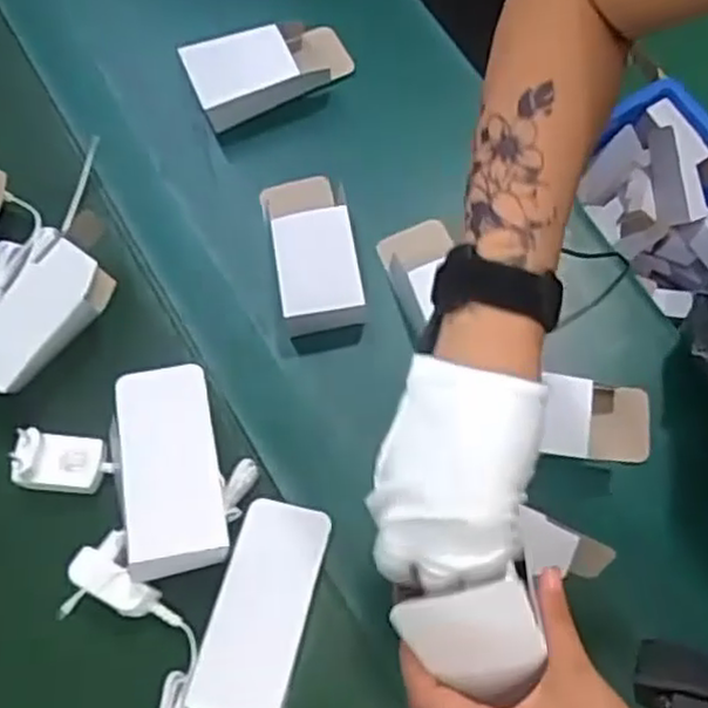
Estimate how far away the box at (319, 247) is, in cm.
66.0
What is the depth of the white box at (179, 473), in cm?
58.7
